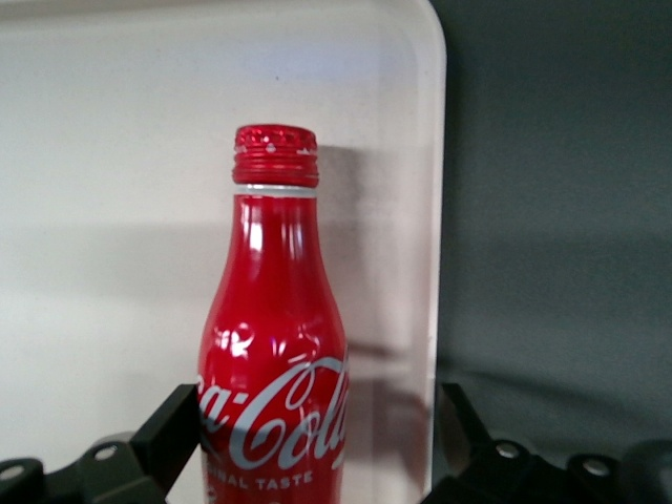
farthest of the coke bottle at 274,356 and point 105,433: point 105,433
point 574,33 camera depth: 155mm
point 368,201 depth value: 172mm
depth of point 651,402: 162mm
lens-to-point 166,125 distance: 184mm
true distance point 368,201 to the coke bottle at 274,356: 80mm
